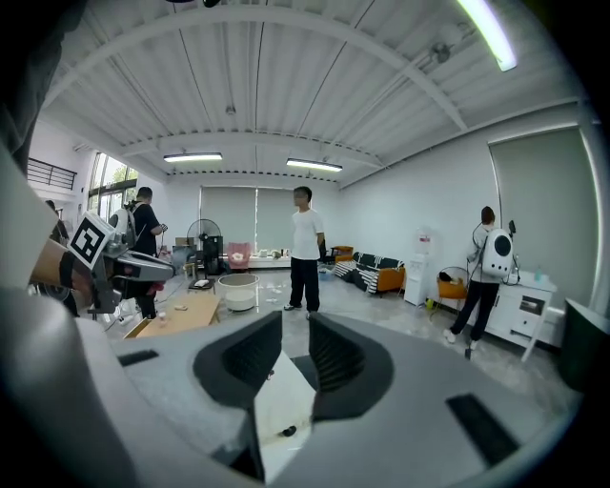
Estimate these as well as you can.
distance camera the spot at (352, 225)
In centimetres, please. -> 411.2 cm.
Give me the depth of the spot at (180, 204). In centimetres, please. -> 345.1 cm.
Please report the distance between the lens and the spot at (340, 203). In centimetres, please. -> 457.7 cm.
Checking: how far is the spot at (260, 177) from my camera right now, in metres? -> 3.932 m.
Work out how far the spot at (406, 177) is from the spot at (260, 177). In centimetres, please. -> 368.4 cm.
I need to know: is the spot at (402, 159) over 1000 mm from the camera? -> Yes.
